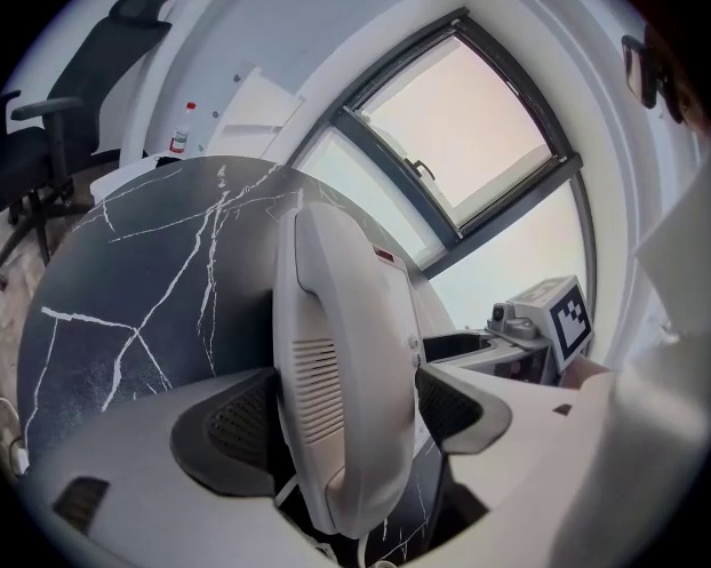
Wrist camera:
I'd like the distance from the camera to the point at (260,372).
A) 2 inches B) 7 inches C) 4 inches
C
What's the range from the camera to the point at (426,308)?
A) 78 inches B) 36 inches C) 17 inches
C
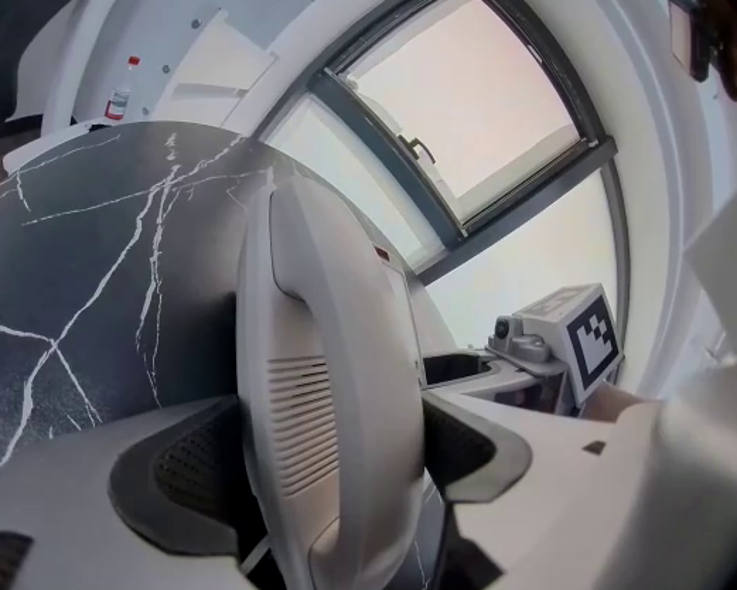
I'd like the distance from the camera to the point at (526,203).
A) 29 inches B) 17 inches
A
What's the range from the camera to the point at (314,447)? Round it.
4 inches
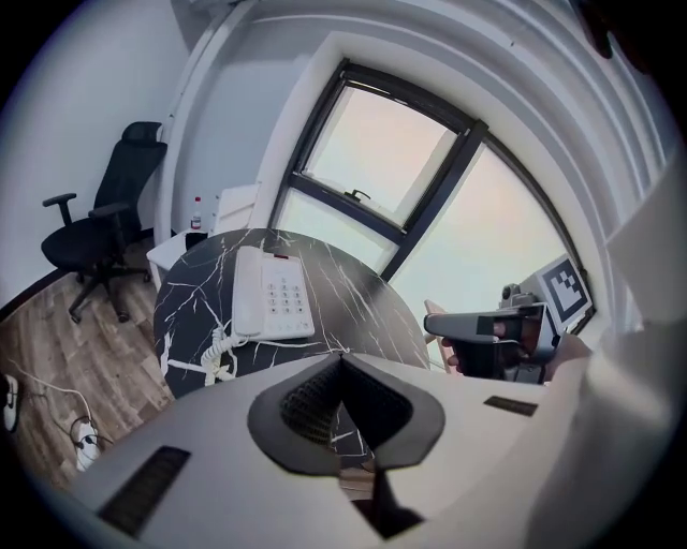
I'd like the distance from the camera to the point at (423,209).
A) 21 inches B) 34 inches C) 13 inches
B
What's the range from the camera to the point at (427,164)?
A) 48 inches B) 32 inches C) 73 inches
B
